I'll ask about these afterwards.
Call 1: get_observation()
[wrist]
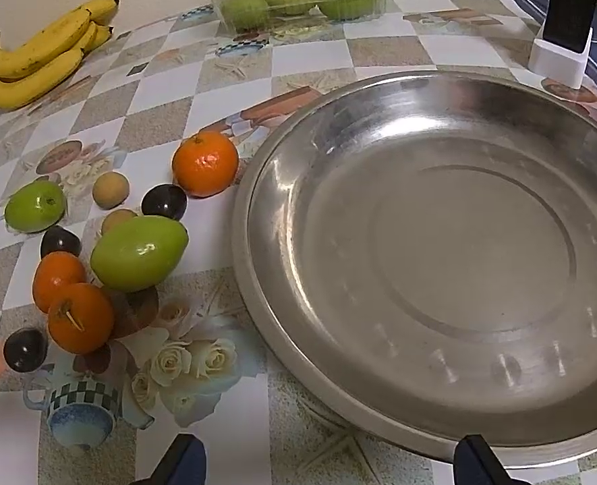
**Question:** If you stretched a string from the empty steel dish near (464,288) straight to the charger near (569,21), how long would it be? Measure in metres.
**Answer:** Looks like 0.263 m.

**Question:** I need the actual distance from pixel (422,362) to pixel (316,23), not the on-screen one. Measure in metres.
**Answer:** Estimated: 0.361 m.

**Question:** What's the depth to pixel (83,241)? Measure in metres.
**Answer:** Roughly 0.258 m from the viewpoint.

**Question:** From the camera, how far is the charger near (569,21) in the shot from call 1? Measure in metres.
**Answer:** 0.253 m from the camera.

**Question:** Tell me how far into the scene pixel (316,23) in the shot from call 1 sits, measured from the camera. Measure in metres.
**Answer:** 0.390 m or so.

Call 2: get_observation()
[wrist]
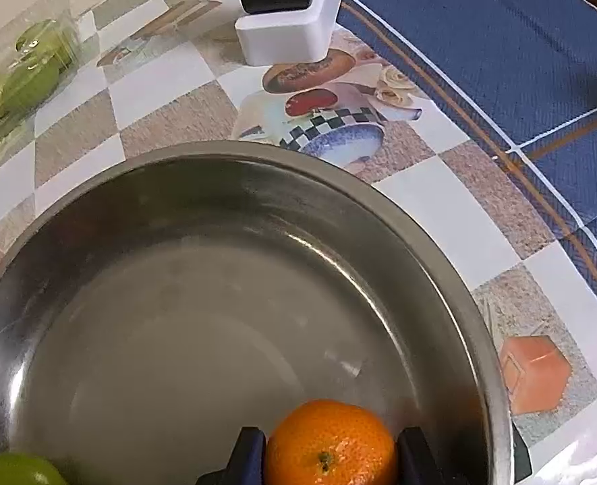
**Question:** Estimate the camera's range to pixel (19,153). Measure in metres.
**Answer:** Maybe 0.258 m.

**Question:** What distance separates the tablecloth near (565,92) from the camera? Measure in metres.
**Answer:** Estimated at 0.190 m.

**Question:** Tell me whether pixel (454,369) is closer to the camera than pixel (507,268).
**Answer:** yep

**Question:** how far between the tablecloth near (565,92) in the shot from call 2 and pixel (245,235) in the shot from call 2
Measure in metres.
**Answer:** Estimated: 0.192 m.

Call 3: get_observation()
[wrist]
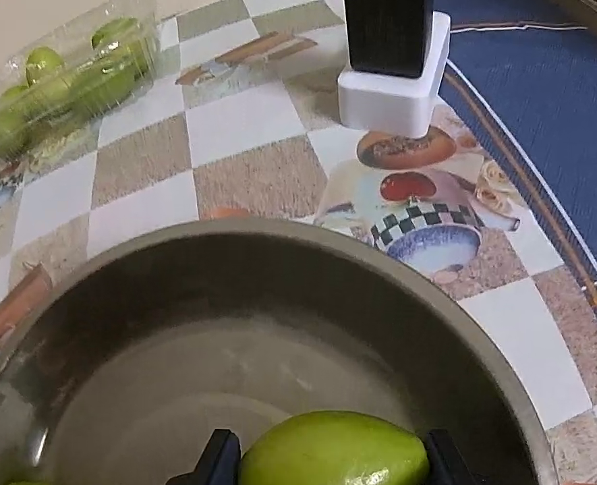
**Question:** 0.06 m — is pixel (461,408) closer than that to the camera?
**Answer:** nope

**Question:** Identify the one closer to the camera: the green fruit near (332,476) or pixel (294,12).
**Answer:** The green fruit near (332,476) is closer.

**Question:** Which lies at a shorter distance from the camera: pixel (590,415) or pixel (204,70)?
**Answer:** Pixel (590,415), by the look of it.

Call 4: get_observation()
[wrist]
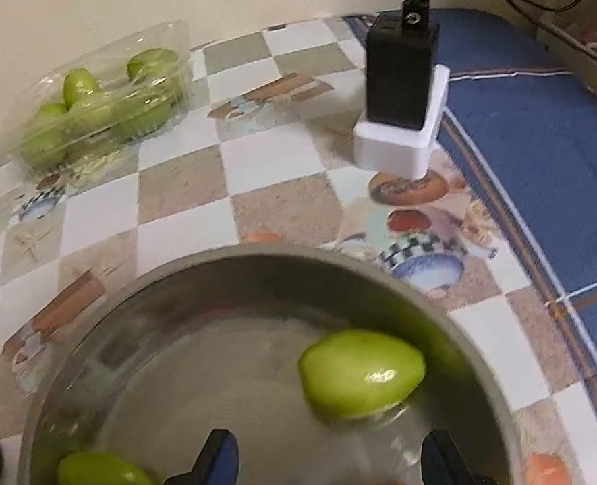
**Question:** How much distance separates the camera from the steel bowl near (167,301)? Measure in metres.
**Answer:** The steel bowl near (167,301) sits about 0.208 m away.

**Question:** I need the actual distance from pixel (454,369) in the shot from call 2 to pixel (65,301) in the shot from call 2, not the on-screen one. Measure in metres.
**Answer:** Estimated: 0.173 m.

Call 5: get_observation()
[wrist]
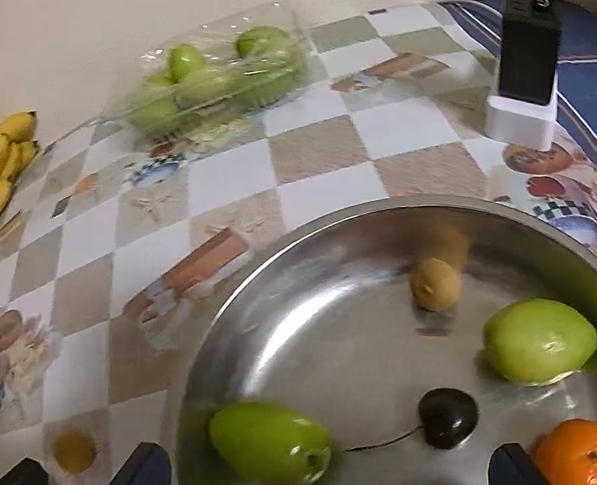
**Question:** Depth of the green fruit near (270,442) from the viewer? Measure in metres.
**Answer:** The depth is 0.156 m.

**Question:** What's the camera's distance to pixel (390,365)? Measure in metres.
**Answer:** That's 0.193 m.

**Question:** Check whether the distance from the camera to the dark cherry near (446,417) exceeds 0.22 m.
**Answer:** nope

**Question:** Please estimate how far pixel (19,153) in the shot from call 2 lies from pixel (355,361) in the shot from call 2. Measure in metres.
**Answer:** The distance is about 0.283 m.

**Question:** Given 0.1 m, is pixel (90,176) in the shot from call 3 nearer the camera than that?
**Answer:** nope

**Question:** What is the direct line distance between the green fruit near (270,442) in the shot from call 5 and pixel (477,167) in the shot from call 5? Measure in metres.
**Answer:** Best guess: 0.213 m.

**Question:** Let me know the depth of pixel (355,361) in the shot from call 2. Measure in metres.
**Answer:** 0.143 m from the camera.

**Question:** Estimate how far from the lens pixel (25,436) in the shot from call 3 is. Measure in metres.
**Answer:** The depth is 0.144 m.

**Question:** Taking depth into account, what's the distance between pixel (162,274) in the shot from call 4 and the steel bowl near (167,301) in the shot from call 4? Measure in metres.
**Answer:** roughly 0.015 m

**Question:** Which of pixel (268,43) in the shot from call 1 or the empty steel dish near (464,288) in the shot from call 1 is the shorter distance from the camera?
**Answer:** It's the empty steel dish near (464,288) in the shot from call 1.

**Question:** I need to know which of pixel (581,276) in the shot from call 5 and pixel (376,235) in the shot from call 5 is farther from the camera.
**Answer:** That would be pixel (376,235) in the shot from call 5.

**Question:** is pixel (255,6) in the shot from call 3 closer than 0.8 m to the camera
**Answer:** yep

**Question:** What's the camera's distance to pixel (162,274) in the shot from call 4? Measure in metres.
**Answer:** It's 0.205 m away.

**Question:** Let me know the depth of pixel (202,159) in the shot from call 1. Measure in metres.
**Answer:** 0.235 m or so.

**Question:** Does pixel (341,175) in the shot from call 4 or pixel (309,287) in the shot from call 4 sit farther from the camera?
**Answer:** The farther one is pixel (341,175) in the shot from call 4.

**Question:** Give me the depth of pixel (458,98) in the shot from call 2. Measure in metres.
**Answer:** About 0.197 m.

